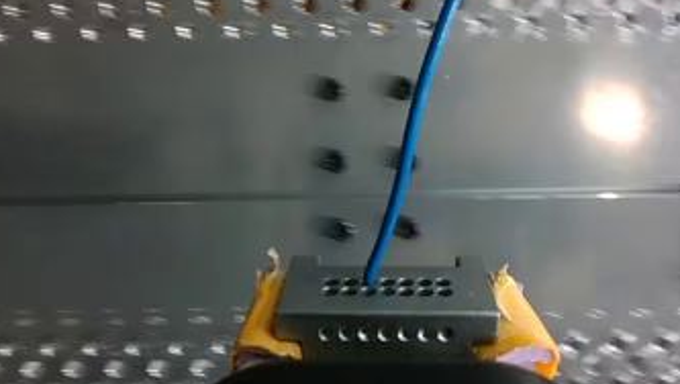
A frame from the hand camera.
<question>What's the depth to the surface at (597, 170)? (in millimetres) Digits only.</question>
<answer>258</answer>
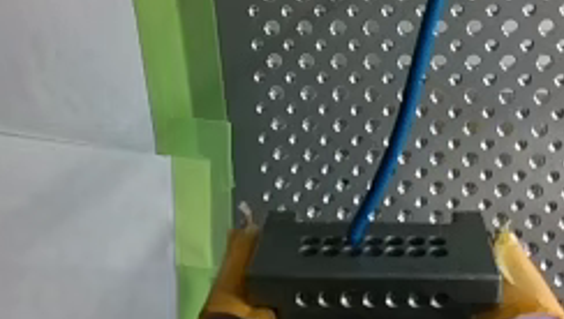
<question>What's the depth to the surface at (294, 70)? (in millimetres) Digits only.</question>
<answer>425</answer>
